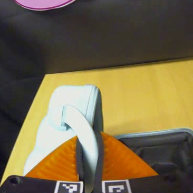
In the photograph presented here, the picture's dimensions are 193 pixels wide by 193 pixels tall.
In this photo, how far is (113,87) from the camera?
24.01 inches

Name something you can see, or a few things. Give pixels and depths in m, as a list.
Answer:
- suitcase (165, 158): 0.373 m
- table (176, 98): 0.519 m

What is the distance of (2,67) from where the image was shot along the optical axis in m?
0.67

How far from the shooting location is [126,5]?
1.436 ft

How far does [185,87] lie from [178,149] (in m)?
0.27

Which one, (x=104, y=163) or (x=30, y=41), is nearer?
(x=104, y=163)

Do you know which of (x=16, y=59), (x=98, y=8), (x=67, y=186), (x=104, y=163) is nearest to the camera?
(x=67, y=186)

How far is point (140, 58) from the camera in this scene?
0.61m

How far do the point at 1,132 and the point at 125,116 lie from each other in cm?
70.0

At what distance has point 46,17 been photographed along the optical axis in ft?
1.58

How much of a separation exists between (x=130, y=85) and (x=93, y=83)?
0.14m

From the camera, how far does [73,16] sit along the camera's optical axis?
0.47m

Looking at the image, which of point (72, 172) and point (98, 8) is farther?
point (98, 8)

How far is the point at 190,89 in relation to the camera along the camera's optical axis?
20.73 inches

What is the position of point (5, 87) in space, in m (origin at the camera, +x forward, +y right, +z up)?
(0.754, -0.450, 0.035)

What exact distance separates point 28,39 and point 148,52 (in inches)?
17.76

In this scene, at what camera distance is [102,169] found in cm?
9.7

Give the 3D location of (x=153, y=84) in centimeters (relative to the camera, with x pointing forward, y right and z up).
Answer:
(58.4, 20.4, 4.5)
